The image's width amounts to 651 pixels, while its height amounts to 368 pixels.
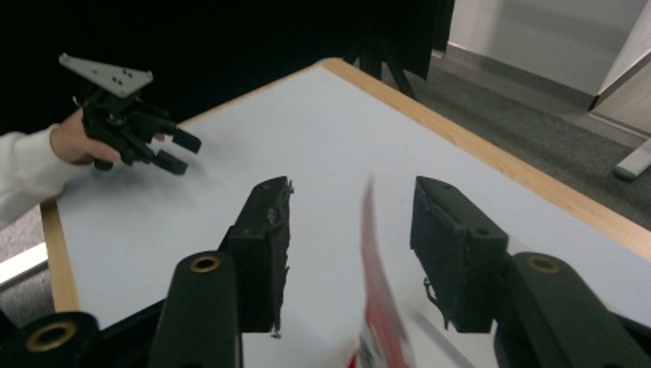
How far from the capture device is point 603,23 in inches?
53.49

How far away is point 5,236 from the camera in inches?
52.19

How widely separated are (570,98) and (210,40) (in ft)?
5.139

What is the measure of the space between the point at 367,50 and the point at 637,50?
1092mm

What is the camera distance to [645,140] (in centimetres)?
138.2

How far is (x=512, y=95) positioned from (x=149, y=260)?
178.9 cm

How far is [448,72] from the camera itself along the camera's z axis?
73.81 inches

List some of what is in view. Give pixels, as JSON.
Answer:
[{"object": "pouch", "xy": [376, 274]}]

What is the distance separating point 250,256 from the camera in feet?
0.233

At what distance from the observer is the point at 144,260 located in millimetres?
410

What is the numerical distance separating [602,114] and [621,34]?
0.329 m

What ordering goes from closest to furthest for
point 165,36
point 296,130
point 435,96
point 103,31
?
point 296,130 < point 103,31 < point 165,36 < point 435,96

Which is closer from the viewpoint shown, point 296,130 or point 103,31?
point 296,130

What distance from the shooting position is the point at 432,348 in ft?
1.050

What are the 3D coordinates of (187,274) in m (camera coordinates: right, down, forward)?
(-0.025, 0.017, 0.064)

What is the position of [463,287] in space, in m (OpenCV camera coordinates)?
(0.029, 0.022, 0.073)

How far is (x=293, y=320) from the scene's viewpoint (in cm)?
34.6

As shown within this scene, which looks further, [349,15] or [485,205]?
[349,15]
